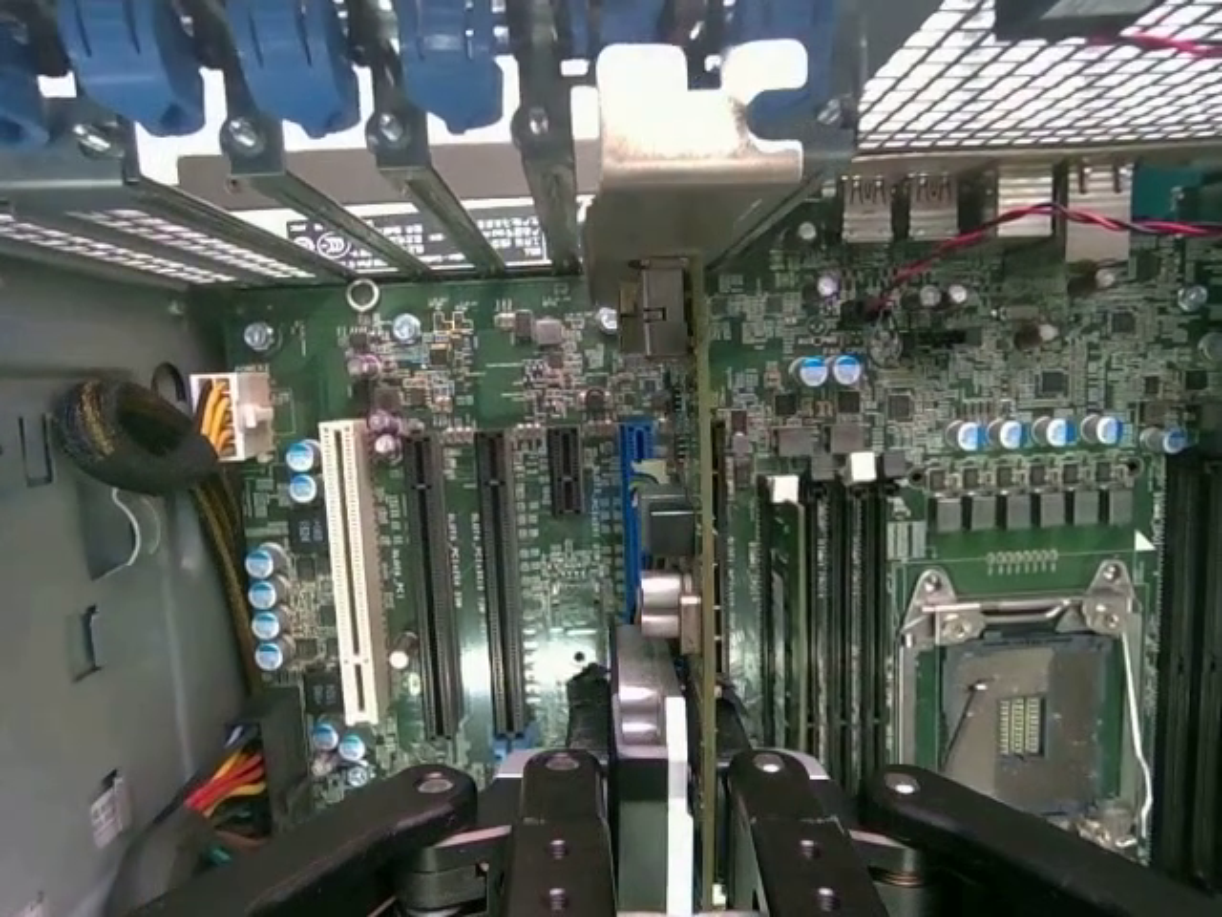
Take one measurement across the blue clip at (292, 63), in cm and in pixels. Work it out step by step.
True size ≈ 1.2 cm
Opposite edges: (245, 77), (344, 49)
Size in pixels = √((344 − 245)² + (77 − 49)²) = 103 px
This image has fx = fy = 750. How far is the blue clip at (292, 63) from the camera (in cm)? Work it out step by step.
Depth = focal length × true size / size in pixels = 750 × 1.2 / 103 = 8.7 cm
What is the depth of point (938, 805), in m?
0.094
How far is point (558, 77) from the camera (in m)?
0.102
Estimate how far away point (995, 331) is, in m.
0.218
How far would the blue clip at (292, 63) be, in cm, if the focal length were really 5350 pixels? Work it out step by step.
Depth = focal length × true size / size in pixels = 5350 × 1.2 / 103 = 62.3 cm
